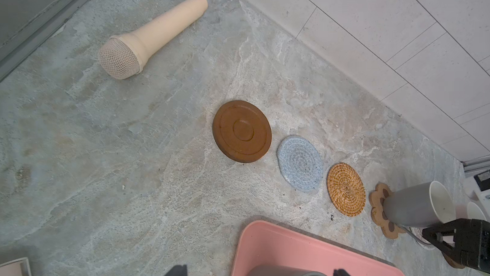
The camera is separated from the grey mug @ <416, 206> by 39.9 cm.
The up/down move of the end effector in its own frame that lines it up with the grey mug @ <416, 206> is 17.5 cm down.
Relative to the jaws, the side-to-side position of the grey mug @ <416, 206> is 30.4 cm right.
